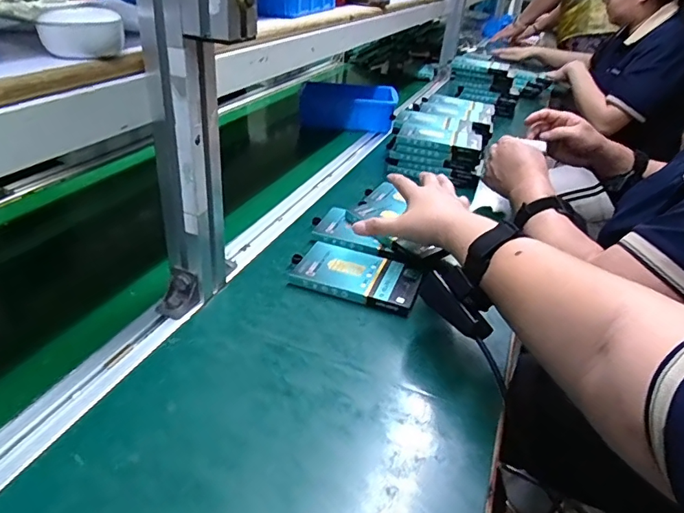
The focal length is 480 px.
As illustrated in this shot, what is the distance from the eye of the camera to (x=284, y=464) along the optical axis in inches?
13.82

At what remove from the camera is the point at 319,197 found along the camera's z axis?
2.344 ft

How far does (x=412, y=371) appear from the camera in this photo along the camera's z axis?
441mm

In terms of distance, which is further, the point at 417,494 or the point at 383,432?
the point at 383,432

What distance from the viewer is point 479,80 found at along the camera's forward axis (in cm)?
115.6

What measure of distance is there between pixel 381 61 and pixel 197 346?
126.7 centimetres

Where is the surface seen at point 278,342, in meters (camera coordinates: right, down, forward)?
(-0.060, 0.082, 0.460)

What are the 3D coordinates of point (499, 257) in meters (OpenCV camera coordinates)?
(0.130, 0.001, 0.398)

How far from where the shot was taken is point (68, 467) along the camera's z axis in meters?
0.33

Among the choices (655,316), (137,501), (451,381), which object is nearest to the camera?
(655,316)

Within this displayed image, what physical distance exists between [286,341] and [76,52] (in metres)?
0.29

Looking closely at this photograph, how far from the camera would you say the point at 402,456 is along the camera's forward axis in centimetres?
36.1

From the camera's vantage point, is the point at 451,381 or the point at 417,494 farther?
the point at 451,381

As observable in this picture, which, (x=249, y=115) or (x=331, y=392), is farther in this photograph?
(x=249, y=115)

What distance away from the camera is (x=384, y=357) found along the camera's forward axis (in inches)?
17.69

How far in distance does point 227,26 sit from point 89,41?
101 millimetres

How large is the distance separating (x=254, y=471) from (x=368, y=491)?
0.08m

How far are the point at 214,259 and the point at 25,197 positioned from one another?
0.36 m

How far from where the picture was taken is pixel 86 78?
1.120 feet

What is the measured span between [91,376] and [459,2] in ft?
4.47

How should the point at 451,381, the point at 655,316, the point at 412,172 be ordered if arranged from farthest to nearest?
the point at 412,172
the point at 451,381
the point at 655,316

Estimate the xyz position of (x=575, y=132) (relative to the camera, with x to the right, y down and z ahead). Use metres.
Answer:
(0.376, -0.200, 0.776)

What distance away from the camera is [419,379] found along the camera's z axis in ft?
1.41
